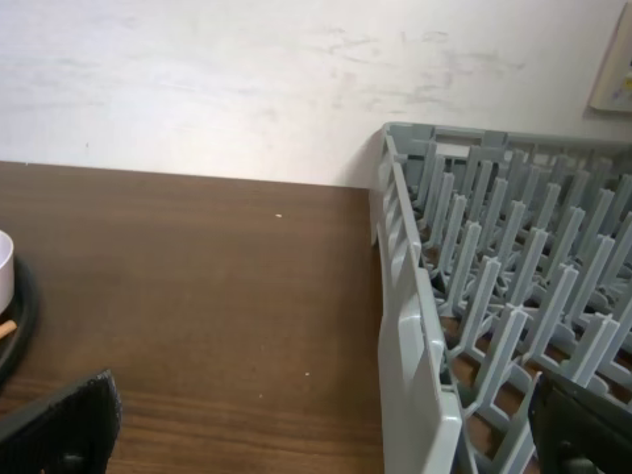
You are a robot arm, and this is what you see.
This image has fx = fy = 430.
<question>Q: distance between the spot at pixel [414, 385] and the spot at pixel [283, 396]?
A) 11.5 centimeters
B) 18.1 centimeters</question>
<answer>A)</answer>
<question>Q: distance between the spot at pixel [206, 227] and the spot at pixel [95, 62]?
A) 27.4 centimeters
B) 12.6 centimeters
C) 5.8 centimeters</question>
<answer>A)</answer>
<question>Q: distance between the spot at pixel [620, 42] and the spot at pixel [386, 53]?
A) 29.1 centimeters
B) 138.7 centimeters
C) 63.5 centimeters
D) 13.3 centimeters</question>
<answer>A)</answer>
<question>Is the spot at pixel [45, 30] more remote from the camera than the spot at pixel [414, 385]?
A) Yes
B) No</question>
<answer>A)</answer>
